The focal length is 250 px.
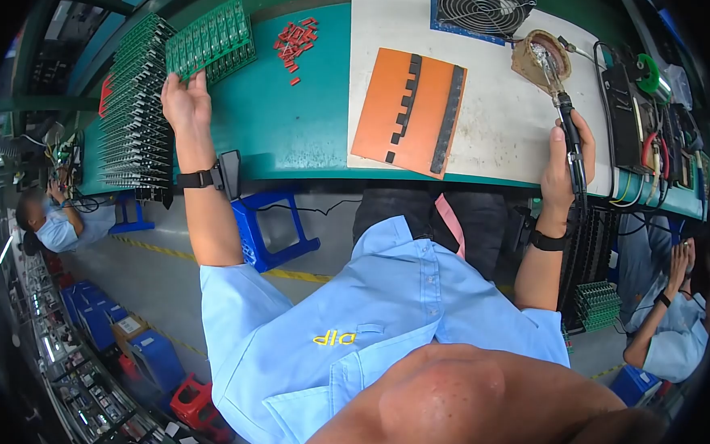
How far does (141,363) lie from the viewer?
127.1 centimetres

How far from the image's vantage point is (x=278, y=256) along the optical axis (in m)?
0.844

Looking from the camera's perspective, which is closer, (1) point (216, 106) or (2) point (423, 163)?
(2) point (423, 163)

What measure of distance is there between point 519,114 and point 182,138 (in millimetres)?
487

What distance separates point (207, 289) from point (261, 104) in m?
0.302

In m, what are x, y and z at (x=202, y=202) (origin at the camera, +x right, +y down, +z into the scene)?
(-0.224, -0.029, 0.315)

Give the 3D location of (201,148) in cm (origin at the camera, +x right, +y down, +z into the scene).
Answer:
(-22.1, -10.7, 29.8)

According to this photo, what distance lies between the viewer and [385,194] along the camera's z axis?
1.801ft

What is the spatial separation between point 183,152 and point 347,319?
0.325 meters

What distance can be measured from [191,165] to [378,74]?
11.82 inches

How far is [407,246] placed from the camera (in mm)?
488

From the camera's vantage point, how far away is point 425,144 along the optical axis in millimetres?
315

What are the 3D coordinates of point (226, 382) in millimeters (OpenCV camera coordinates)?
(-129, 164, 187)

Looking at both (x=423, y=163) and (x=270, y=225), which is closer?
(x=423, y=163)

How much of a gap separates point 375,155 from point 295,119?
138 mm

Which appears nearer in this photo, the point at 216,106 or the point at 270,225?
the point at 216,106

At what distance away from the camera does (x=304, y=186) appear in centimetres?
113.5

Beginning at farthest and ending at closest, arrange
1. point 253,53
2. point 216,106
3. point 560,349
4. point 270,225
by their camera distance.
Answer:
point 270,225
point 216,106
point 253,53
point 560,349

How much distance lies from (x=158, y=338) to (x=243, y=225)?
1853 mm

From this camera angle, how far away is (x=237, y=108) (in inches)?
14.57

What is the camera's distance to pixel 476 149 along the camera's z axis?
11.96 inches

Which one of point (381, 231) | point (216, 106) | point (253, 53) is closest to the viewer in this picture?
point (253, 53)

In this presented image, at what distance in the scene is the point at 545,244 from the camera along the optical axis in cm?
29.6
